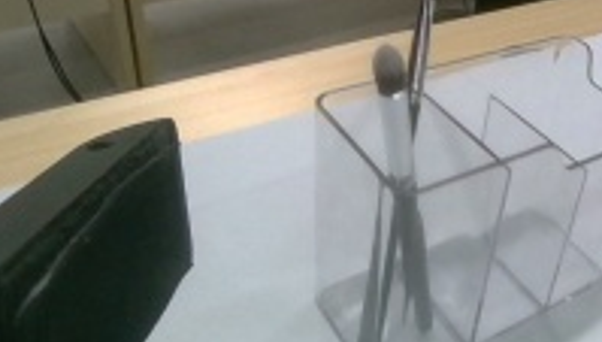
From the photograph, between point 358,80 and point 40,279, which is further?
point 358,80

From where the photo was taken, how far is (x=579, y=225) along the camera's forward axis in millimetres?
249

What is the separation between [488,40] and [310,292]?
0.316 m

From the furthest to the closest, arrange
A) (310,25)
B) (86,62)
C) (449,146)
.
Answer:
(310,25)
(86,62)
(449,146)

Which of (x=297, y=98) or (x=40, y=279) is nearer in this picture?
(x=40, y=279)

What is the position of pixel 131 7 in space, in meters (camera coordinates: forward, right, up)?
(1.495, -0.362, 0.360)

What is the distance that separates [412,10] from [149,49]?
2.789 feet

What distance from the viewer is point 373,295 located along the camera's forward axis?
231 mm

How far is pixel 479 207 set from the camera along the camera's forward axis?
8.26 inches

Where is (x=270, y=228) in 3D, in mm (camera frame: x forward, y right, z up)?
(327, -13, -27)

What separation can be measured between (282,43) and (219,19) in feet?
0.682

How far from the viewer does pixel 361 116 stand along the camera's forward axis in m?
0.241

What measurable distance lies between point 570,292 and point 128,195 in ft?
0.812

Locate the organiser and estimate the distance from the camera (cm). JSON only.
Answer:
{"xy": [497, 204], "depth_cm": 21.4}

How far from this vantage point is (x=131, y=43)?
1.548m

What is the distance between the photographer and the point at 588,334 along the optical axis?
27.2 centimetres

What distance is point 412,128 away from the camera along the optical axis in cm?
24.3

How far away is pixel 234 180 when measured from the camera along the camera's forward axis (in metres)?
0.356

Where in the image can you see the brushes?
(400, 177)
